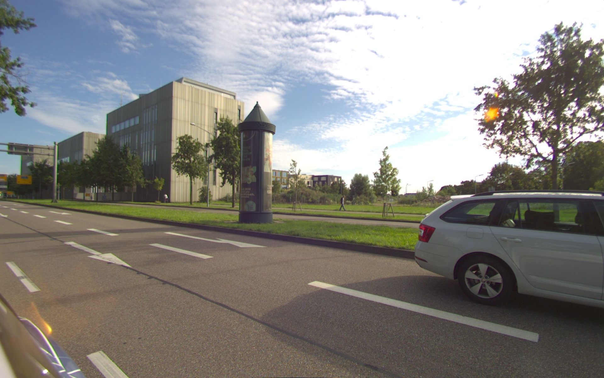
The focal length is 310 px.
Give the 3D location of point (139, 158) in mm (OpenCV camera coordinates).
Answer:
(-29330, -5218, 58293)

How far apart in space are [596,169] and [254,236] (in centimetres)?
8581

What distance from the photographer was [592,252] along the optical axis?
3.40m

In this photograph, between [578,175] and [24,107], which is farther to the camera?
[578,175]

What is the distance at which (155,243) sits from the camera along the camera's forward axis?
9315 mm

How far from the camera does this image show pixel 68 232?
12.0 m

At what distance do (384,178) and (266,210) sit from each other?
12.5 meters

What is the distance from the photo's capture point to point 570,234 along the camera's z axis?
359 cm

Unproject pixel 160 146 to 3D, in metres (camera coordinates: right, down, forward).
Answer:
(-28.38, -8.25, 65.06)

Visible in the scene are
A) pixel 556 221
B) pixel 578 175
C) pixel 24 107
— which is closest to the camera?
pixel 556 221

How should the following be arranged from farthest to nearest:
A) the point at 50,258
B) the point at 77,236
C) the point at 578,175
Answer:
the point at 578,175, the point at 77,236, the point at 50,258

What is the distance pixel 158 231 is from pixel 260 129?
5.79 meters

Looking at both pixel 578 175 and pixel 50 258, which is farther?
pixel 578 175

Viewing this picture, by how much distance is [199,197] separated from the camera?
62014mm

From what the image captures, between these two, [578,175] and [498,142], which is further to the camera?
[578,175]

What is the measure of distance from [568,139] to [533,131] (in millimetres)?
1770

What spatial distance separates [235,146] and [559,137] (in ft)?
90.0

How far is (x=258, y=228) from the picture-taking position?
37.2 feet

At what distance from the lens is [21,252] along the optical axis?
8.11 metres

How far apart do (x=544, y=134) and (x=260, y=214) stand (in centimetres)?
1635

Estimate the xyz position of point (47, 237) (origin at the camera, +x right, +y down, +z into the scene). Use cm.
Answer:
(-878, 168, 1102)

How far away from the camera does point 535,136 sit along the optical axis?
18159 millimetres

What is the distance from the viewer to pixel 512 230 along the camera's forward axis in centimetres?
396
